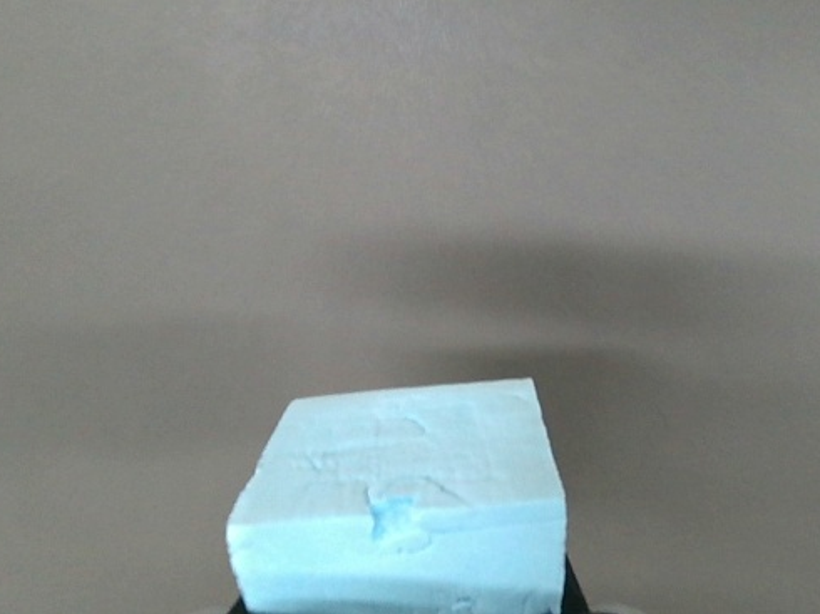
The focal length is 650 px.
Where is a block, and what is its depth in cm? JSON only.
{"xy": [397, 522], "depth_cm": 11.1}
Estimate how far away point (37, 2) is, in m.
0.252
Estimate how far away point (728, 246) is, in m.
0.285
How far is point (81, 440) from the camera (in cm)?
31.5
